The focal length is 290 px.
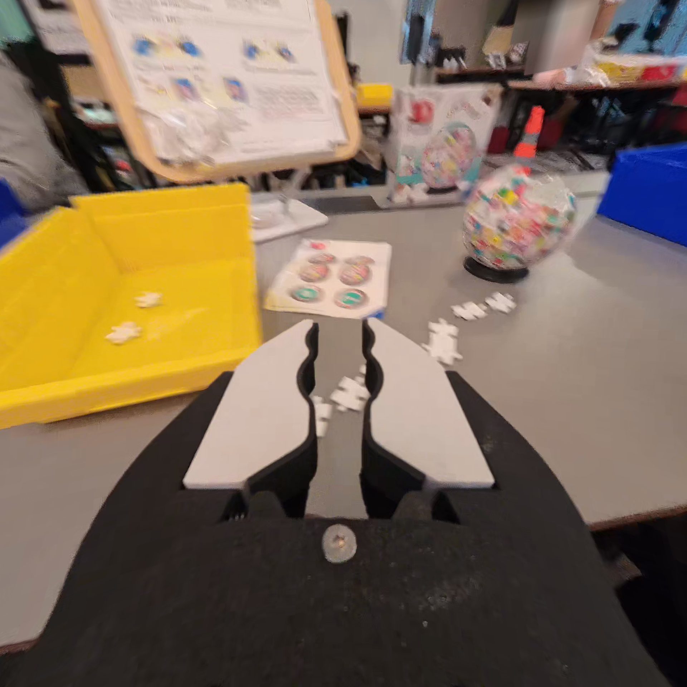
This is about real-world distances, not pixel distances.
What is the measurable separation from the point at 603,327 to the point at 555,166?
4142mm

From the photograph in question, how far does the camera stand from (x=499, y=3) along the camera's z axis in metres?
4.686

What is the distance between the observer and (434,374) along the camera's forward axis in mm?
93

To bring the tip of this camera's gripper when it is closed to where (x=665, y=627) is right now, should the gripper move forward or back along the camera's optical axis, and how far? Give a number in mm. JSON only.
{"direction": "forward", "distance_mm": 94}

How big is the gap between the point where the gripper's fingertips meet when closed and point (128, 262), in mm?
429

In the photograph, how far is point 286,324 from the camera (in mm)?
339

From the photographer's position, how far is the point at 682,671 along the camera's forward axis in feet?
0.723

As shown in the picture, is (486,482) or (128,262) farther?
(128,262)

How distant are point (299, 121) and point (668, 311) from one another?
0.554 metres

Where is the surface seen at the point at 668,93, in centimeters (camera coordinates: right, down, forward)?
(249.9, -192.2, 221.3)

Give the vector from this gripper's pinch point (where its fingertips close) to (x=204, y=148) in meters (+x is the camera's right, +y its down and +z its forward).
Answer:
(-0.177, -0.240, 0.226)

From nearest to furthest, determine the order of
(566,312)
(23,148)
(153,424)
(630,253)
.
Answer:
1. (153,424)
2. (566,312)
3. (630,253)
4. (23,148)

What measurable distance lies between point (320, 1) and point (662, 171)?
1.970ft

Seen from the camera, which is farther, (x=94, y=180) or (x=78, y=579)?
(x=94, y=180)

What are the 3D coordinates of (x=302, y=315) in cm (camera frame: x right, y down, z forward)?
(-5.0, -3.5, 35.3)

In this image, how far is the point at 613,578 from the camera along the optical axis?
0.285m

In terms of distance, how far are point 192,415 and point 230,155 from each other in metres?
0.427

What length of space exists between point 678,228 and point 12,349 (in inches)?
34.05

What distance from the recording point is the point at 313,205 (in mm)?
635

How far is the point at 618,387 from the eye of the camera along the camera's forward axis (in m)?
0.265

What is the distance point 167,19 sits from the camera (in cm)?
35.2

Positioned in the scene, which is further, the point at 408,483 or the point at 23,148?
the point at 23,148

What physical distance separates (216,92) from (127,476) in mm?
497

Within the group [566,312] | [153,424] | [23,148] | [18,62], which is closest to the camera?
[153,424]

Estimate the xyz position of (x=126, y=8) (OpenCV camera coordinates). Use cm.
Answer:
(-25.1, -38.8, 33.4)

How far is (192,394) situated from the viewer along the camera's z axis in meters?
0.266

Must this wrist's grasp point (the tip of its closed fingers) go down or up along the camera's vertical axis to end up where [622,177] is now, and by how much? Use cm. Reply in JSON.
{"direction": "up", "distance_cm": 28.8}
